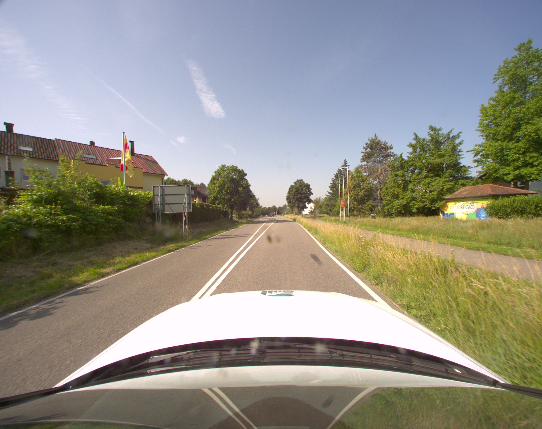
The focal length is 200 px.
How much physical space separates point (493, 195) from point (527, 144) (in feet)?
24.5

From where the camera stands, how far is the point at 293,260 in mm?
6604

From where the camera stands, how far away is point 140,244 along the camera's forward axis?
10362 millimetres

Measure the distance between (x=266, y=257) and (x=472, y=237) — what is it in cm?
905

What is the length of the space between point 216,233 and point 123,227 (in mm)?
7402

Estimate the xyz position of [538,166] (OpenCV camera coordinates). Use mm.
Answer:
(25655, -4458, 19762)

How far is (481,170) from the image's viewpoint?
77.1ft

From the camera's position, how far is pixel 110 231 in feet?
32.3

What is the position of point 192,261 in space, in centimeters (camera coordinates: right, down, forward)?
(-274, 160, 677)

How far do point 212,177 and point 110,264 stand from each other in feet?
96.4

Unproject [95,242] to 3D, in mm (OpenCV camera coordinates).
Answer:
(-7689, 1231, 8696)

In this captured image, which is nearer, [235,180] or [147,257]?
[147,257]

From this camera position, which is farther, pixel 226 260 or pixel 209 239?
pixel 209 239

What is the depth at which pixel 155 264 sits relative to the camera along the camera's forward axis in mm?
6722

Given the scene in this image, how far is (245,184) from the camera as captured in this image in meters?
37.2

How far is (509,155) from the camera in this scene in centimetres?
2116

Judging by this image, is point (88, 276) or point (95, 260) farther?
point (95, 260)

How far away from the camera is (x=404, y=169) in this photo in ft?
88.6

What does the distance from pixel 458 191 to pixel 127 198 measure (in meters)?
31.0

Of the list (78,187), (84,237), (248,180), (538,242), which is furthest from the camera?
(248,180)

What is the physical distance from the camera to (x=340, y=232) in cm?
950

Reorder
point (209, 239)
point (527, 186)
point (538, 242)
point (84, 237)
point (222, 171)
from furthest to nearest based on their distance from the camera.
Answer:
point (222, 171) → point (527, 186) → point (209, 239) → point (84, 237) → point (538, 242)

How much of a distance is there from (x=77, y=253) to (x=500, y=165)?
35.8 m
